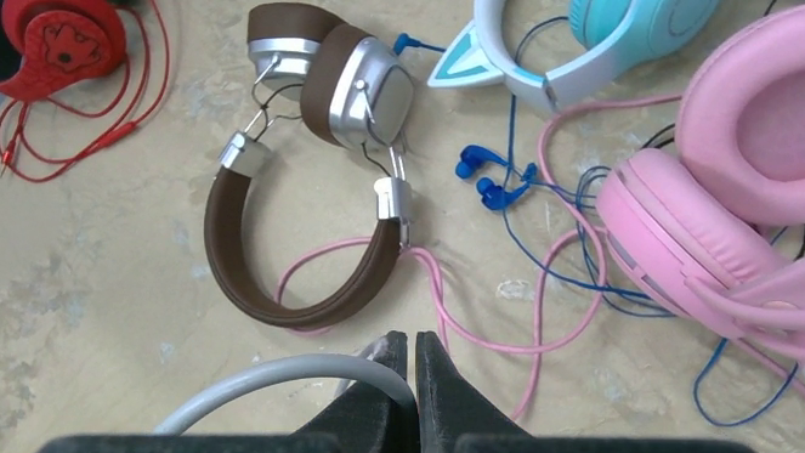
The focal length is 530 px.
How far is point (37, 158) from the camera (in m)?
0.496
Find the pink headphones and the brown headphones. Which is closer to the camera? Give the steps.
Pink headphones: pixel (799, 122), depth: about 25.1 cm
Brown headphones: pixel (327, 66), depth: about 32.1 cm
Compare the depths: 25.1 < 32.1
Closer to the camera: pink headphones
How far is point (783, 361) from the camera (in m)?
0.283
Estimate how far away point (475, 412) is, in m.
0.088
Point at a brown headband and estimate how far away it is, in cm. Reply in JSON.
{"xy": [231, 187], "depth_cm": 38.3}
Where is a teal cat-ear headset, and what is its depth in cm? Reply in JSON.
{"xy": [631, 23], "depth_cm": 27.9}
